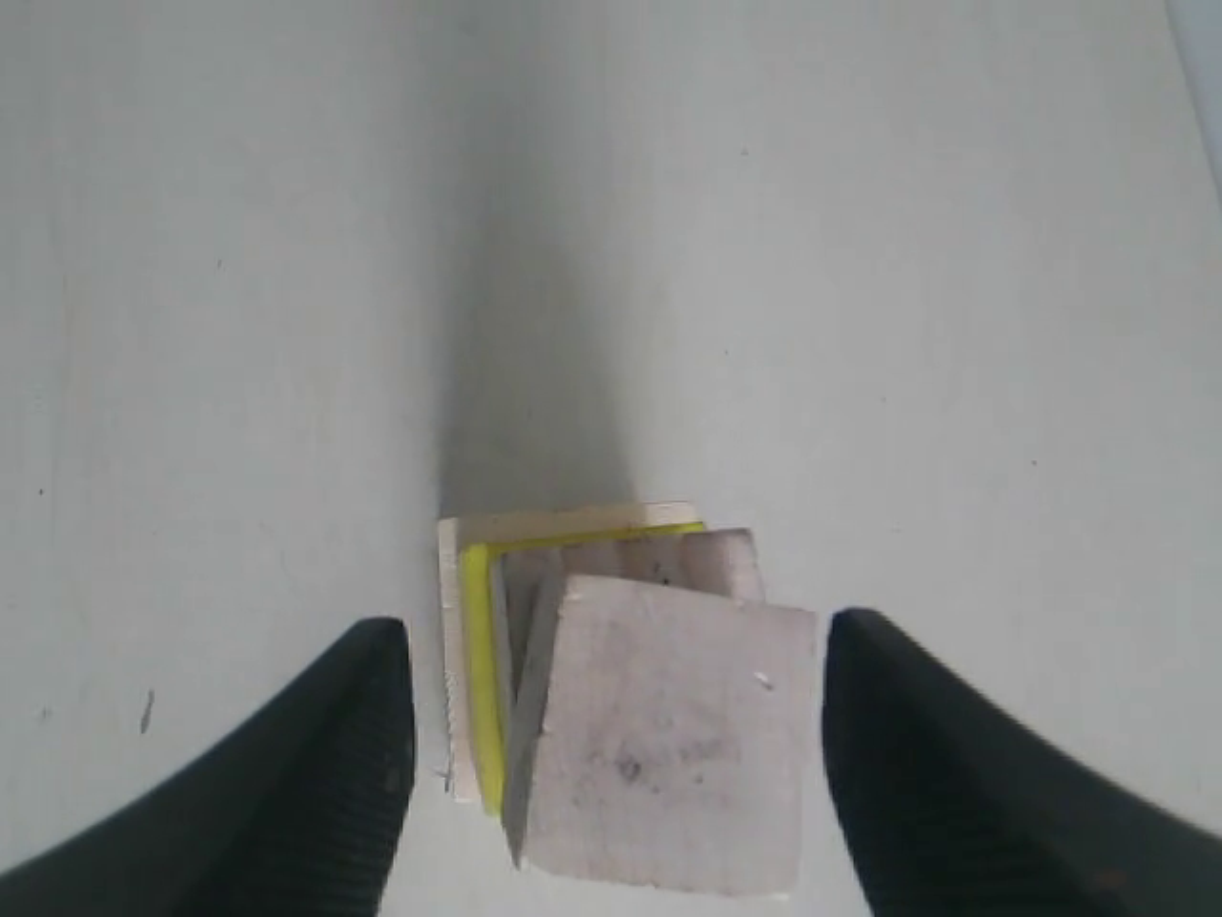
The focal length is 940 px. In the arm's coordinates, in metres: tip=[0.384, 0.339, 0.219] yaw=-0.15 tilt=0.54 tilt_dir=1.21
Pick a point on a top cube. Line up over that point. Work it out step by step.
Top cube: pixel (659, 736)
Spot straight below the gripper: (602, 676)
Gap right in the picture ≈ 0.008 m
Gap up in the picture ≈ -0.008 m
Picture right, in the arm's axes = (cos(yaw), sin(yaw)) = (cos(-0.15), sin(-0.15)) = (0.989, -0.149)
Picture up, in the arm's axes = (-sin(yaw), cos(yaw)) = (0.149, 0.989)
Move = gap right × picture right + gap up × picture up = 0.008 × (0.989, -0.149) + (-0.008) × (0.149, 0.989) = (0.007, -0.009) m
Goal = tip + move = (0.384, 0.339) + (0.007, -0.009) = (0.391, 0.330) m
Length of the move = √(0.007² + (-0.009)²) = 0.011 m
Lined up already (within 0.02 m)? 0.011 < 0.02, so yes
